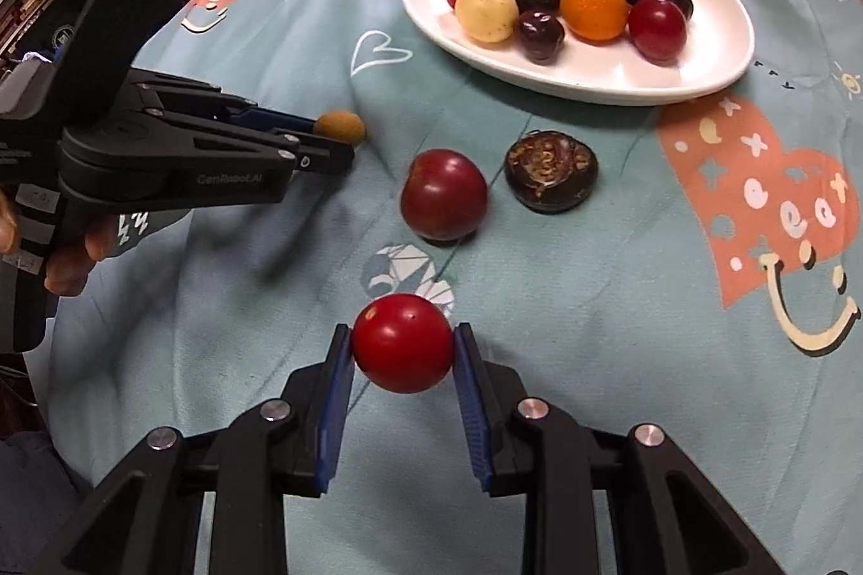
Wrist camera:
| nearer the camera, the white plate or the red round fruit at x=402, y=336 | red round fruit |
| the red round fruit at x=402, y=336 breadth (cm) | 3.0 |
